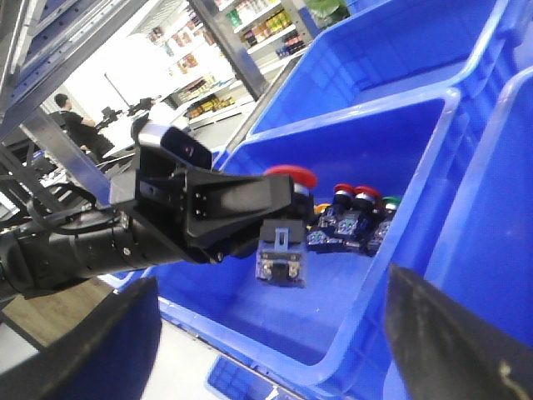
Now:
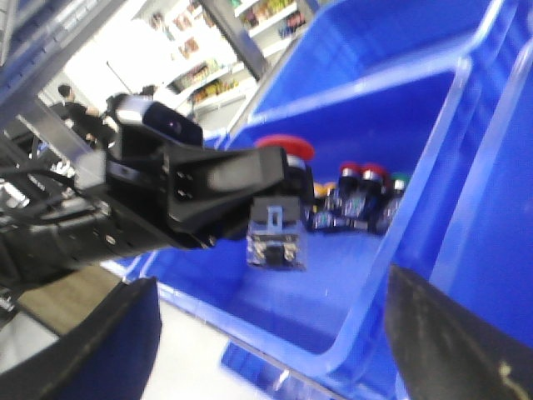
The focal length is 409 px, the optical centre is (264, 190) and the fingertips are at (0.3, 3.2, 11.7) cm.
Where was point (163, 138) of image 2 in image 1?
[177, 160]
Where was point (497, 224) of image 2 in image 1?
[481, 246]
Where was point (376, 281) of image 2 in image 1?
[367, 298]
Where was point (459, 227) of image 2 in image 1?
[445, 247]
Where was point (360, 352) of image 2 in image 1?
[350, 364]
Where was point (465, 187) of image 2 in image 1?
[451, 211]
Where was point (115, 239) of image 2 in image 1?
[130, 251]
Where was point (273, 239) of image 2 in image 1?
[279, 257]
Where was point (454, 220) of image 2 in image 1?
[440, 241]
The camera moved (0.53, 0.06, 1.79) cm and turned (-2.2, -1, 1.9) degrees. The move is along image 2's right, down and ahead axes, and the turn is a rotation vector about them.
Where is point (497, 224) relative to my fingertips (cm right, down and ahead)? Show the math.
Match in image 1: (481, 246)
Lens distortion: small
With the camera's turn undone = (481, 246) rotated by (2.2, 1, -1.9) degrees = (491, 223)
Parallax in x = 491 - 497 = -6 px, too small to triangulate
Estimated depth ~ 29.0 cm
Right of the camera = (x - centre x) * depth / focal length = (497 - 264) * 29.0 / 409 = 16.5 cm
Down from the camera = (y - centre y) * depth / focal length = (224 - 190) * 29.0 / 409 = 2.4 cm
From the fingertips = (right, down, depth) - fingertips = (16.5, 2.4, 29.0) - (0.3, 3.2, 11.7) = (16.2, -0.8, 17.3) cm
Would closing now pinch that exact spot? no
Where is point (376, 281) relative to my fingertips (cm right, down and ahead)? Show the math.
Match in image 1: (367, 298)
Lens distortion: small
With the camera's turn undone = (367, 298) rotated by (2.2, 1, -1.9) degrees = (377, 278)
Parallax in y = 278 - 281 = -3 px, too small to triangulate
Estimated depth ~ 29.8 cm
Right of the camera = (x - centre x) * depth / focal length = (376 - 264) * 29.8 / 409 = 8.2 cm
Down from the camera = (y - centre y) * depth / focal length = (281 - 190) * 29.8 / 409 = 6.6 cm
From the fingertips = (right, down, depth) - fingertips = (8.2, 6.6, 29.8) - (0.3, 3.2, 11.7) = (7.9, 3.4, 18.1) cm
Would closing now pinch that exact spot? no
